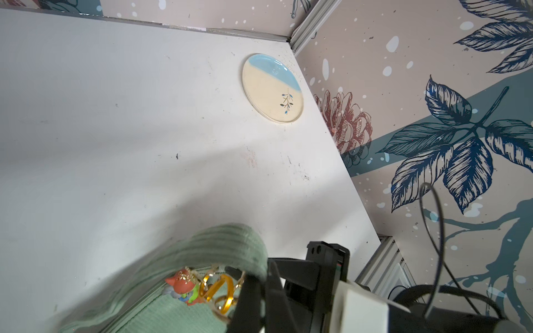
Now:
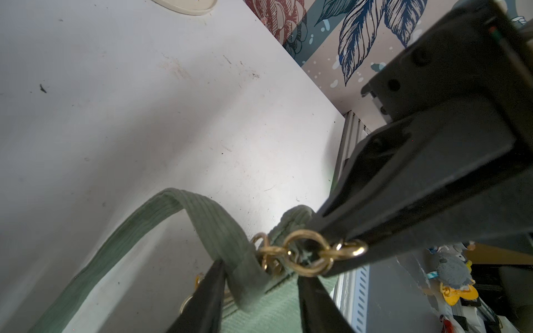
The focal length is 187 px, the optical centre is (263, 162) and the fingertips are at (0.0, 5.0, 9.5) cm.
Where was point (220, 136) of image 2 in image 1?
[260, 219]
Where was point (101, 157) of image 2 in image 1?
[183, 207]
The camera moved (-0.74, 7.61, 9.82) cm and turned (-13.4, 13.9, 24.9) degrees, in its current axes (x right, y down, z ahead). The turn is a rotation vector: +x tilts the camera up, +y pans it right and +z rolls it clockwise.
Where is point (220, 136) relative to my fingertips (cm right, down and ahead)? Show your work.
In image 1: (260, 219)
Lens distortion: small, but non-square pixels can throw off triangulation
Estimated depth: about 30.8 cm
Right of the camera: about -7.0 cm
Down from the camera: about -4.0 cm
Offset = (right, down, depth) - fingertips = (-7.0, -4.0, 30.8) - (0.0, 5.0, 9.5) = (-7.0, -9.0, 21.3) cm
If I closed now, would that point be between the fingertips? no
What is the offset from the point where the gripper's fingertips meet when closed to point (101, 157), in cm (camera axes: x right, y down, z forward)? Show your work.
In image 1: (183, 207)
Lens distortion: small, but non-square pixels can throw off triangulation
Estimated depth: about 20.9 cm
Right of the camera = (x - centre x) * depth / focal length = (101 - 263) * 20.9 / 187 = -18.1 cm
Down from the camera = (y - centre y) * depth / focal length = (157 - 162) * 20.9 / 187 = -0.6 cm
Offset = (right, down, depth) - fingertips = (-18.1, -0.6, 20.9) - (0.0, 5.0, 9.5) = (-18.1, -5.6, 11.4) cm
If I closed now, would that point be between the fingertips? no
